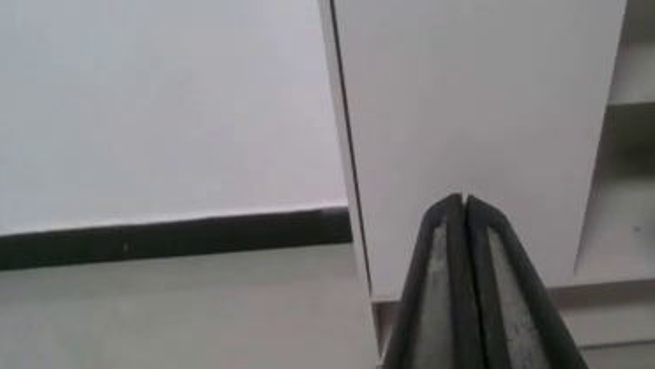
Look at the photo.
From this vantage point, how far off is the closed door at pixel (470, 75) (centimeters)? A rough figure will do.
Approximately 42 cm.
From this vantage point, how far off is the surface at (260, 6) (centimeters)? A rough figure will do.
Approximately 62 cm.
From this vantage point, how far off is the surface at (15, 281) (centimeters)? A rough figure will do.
Approximately 82 cm.
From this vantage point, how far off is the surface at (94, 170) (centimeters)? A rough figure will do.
Approximately 75 cm.
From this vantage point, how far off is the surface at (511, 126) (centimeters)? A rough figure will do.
Approximately 44 cm.
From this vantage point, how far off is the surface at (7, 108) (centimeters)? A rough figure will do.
Approximately 71 cm.
